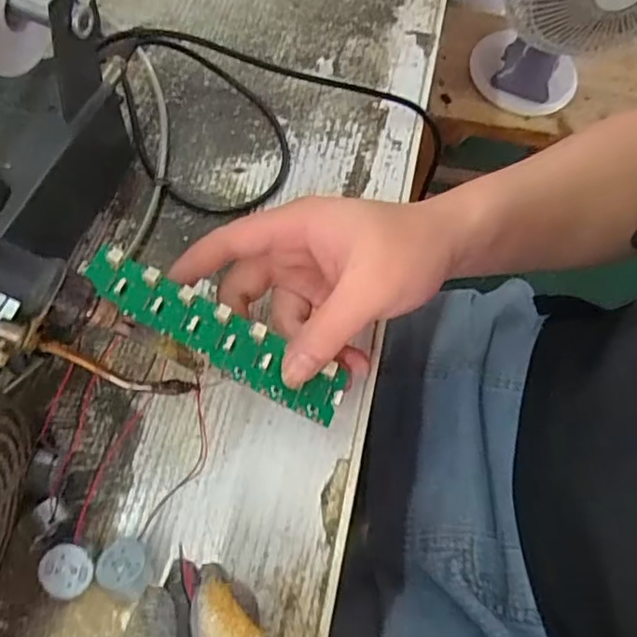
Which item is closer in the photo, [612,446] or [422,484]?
[612,446]

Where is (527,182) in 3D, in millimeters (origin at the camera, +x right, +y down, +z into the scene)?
(123, -82, 356)

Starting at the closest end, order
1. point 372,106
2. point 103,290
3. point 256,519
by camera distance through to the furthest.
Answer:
point 103,290
point 256,519
point 372,106

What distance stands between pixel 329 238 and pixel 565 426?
22.9cm

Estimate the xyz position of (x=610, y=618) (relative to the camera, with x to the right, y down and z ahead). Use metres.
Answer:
(0.157, 0.162, 0.348)

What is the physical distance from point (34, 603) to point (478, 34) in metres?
0.88

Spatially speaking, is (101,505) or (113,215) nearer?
(101,505)

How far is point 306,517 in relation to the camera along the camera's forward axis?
30.2cm

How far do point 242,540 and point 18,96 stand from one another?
25.8 cm

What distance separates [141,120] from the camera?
378mm

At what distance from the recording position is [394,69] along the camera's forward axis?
0.41 m

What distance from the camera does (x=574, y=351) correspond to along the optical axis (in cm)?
43.7

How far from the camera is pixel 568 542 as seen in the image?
389 millimetres

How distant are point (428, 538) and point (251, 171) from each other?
0.889 ft

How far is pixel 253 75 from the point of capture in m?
0.40

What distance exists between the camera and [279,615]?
28.4 centimetres

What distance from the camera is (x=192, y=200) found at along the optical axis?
0.36m

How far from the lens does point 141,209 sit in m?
0.35

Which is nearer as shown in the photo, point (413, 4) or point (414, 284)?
point (414, 284)

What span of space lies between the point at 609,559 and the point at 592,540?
0.052 ft

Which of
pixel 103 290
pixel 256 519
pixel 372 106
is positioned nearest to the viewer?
pixel 103 290

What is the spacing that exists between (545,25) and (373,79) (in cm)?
35.6

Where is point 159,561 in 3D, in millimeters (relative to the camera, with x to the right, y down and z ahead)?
(-78, 117, 285)
